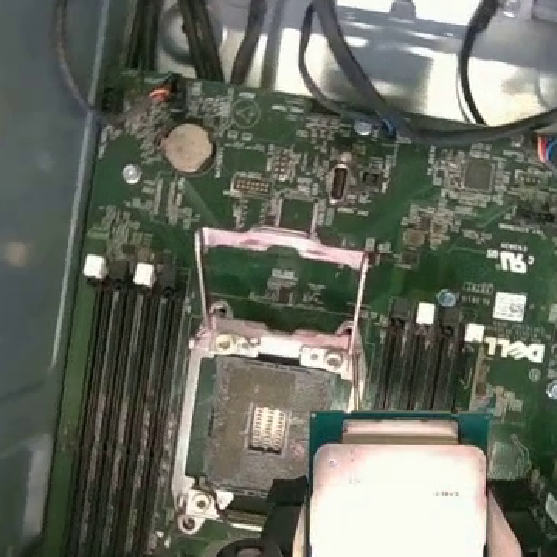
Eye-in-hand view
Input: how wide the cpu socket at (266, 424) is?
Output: about 7.6cm
